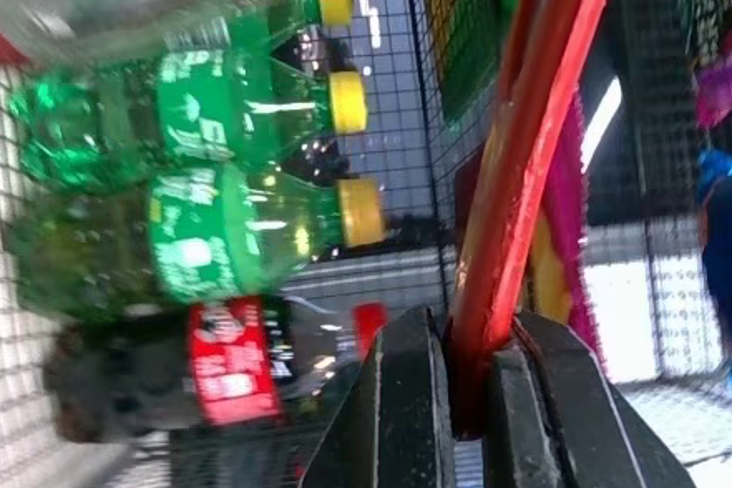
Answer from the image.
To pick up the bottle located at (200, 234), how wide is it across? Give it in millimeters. ~57mm.
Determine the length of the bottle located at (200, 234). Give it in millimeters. ~159mm.
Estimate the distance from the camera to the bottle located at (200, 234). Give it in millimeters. ~269mm.
